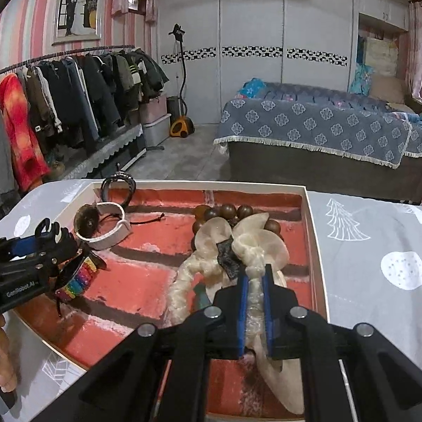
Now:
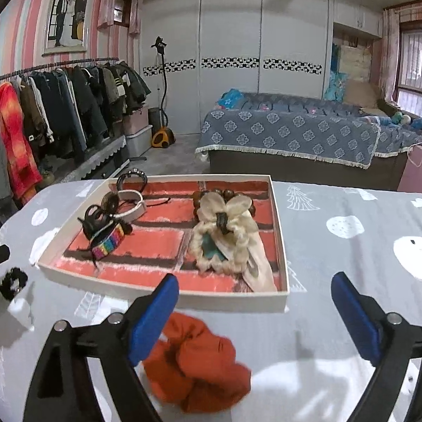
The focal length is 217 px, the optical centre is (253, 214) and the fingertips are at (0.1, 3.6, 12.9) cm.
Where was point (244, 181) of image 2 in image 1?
[267, 193]
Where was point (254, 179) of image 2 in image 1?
[281, 191]
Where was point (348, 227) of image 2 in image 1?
[408, 270]
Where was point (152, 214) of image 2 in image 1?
[139, 238]
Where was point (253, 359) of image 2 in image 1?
out of view
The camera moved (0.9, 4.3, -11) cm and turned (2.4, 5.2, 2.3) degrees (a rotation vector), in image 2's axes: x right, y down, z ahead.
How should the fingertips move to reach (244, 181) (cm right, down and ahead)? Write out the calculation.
Match in image 1: (267, 193)
Lens distortion: small
With the camera's turn undone = (267, 193) rotated by (-2.4, -5.2, -2.3) degrees = (247, 202)
Disparity in y = 202 − 181 = 21 px
Pixels from centre = 202 − 214 = -12 px
Depth = (focal length × move down − pixels from centre × move ahead) ÷ disparity = (217 × 4.3 − (-12) × (-11)) ÷ 21 = (933.1 − 132) ÷ 21 = 801.1 ÷ 21 = 38.1 cm
Right of the camera = (x − centre x) × depth ÷ focal length = (244 − 253) × 38.1 ÷ 217 = -1.6 cm
Down from the camera = (y − centre y) × depth ÷ focal length = (181 − 214) × 38.1 ÷ 217 = -5.8 cm
From the fingertips = (right, down, depth) − fingertips = (-1.6, -5.8, 38.1) − (0.1, 3.6, 12.9) = (-1.7, -9.4, 25.2) cm
If I closed now, would that point be between the fingertips? no
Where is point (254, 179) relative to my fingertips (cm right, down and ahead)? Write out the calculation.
Match in image 1: (281, 191)
Lens distortion: small
With the camera's turn undone = (281, 191) rotated by (-2.4, -5.2, -2.3) degrees = (260, 200)
Disparity in y = 200 − 179 = 21 px
Pixels from centre = 200 − 214 = -14 px
Depth = (focal length × move down − pixels from centre × move ahead) ÷ disparity = (217 × 4.3 − (-14) × (-11)) ÷ 21 = (933.1 − 154) ÷ 21 = 779.1 ÷ 21 = 37.1 cm
Right of the camera = (x − centre x) × depth ÷ focal length = (254 − 253) × 37.1 ÷ 217 = 0.2 cm
Down from the camera = (y − centre y) × depth ÷ focal length = (179 − 214) × 37.1 ÷ 217 = -6.0 cm
From the fingertips = (right, down, depth) − fingertips = (0.2, -6.0, 37.1) − (0.1, 3.6, 12.9) = (0.1, -9.6, 24.2) cm
If I closed now, would that point be between the fingertips? no
